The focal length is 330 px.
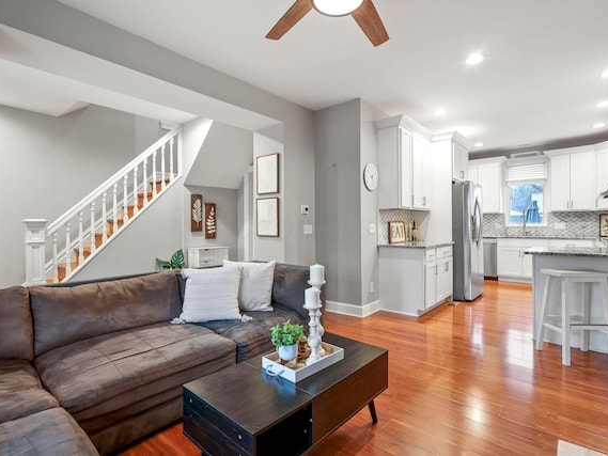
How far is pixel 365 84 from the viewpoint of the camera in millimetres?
3738

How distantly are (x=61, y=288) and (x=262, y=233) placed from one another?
2.42 metres

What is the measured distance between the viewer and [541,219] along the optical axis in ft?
21.7

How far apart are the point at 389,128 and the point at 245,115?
1907 mm

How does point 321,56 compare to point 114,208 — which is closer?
point 321,56

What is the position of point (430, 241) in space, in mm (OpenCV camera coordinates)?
(1963, 216, 5118)

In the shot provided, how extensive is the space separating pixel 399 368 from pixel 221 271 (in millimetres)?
1650

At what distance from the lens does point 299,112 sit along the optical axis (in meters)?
4.34

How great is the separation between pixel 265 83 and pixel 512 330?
3.86 m

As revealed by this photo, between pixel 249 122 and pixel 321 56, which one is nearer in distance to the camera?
pixel 321 56

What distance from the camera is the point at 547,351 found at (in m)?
3.01

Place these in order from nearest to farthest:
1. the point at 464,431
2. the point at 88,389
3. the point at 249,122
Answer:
the point at 88,389, the point at 464,431, the point at 249,122

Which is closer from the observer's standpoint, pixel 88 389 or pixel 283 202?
pixel 88 389

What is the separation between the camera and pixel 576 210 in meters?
6.11

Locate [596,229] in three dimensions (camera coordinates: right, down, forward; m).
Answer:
(5.43, 0.02, 6.10)

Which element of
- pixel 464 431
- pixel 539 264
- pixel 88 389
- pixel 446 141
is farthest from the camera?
pixel 446 141

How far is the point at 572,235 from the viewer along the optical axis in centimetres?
634

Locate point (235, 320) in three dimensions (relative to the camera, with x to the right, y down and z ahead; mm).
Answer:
(-525, 709, 2501)

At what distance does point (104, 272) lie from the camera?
4.36 metres

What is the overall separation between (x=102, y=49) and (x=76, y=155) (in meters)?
3.09

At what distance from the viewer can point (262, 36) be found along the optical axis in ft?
9.13

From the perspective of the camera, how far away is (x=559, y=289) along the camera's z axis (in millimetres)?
3221

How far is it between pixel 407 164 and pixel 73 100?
4505 mm
